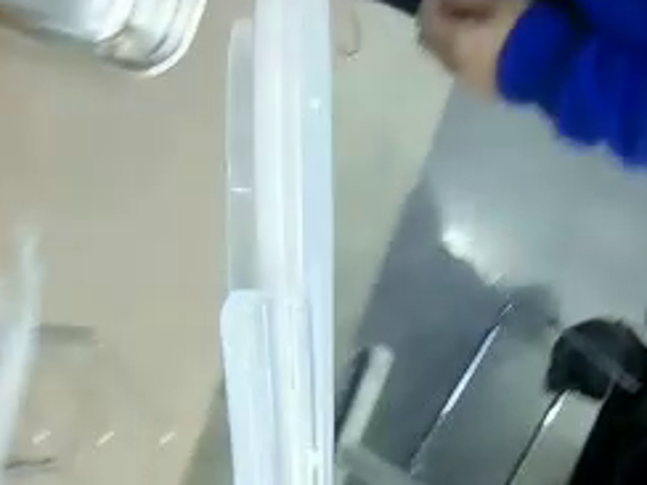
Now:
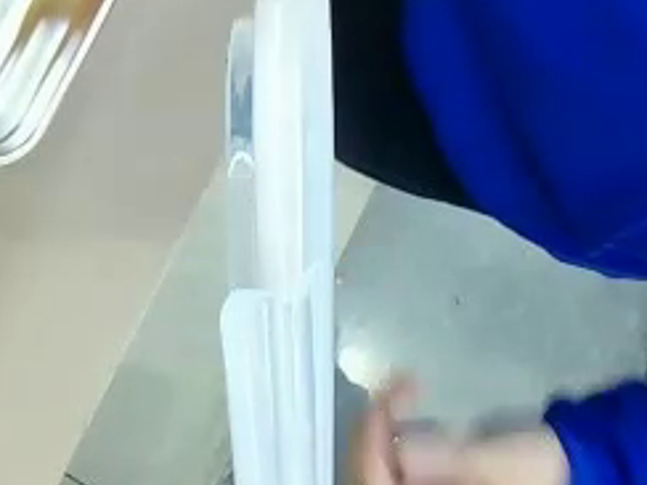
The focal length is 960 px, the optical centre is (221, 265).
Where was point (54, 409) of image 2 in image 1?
[217, 291]
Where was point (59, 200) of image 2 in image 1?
[203, 99]
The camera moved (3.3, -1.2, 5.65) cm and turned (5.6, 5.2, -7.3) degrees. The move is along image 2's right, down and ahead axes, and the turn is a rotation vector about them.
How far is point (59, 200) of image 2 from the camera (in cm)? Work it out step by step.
In image 1: (203, 99)
Lens distortion: small
Without the rotation = (203, 99) rotated by (-5.6, -5.2, 7.3) degrees = (132, 187)
Disparity in x = 132 − 59 = 73 px
Pixels from centre = 132 − 221 = -89 px
Depth = (focal length × move right − pixels from centre × move ahead) ÷ disparity = (960 × 3.3 − (-89) × 5.65) ÷ 73 = (3168 − (-502.85)) ÷ 73 = 3670.85 ÷ 73 = 50.3 cm
